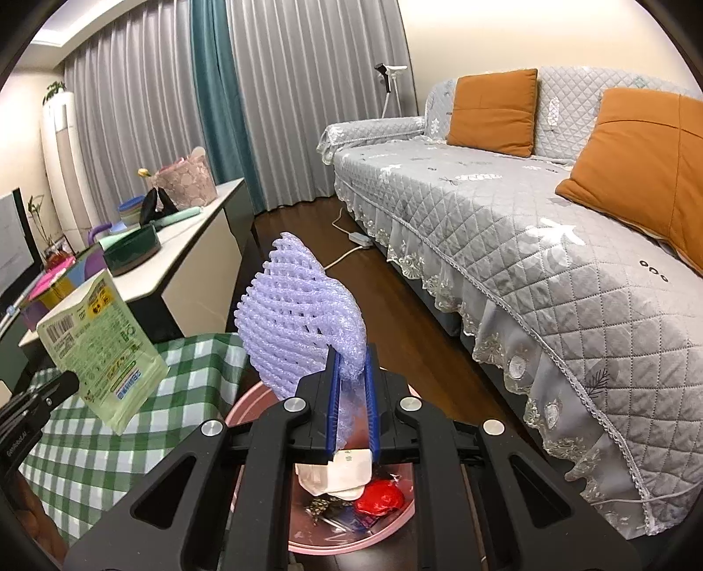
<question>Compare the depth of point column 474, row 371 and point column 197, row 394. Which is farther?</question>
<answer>point column 474, row 371</answer>
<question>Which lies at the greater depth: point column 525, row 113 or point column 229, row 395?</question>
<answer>point column 525, row 113</answer>
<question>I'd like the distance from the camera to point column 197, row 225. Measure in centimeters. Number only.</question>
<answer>59.2</answer>
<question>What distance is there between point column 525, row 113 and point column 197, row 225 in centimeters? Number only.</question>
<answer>119.9</answer>
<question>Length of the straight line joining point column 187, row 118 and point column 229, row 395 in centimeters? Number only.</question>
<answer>220.6</answer>
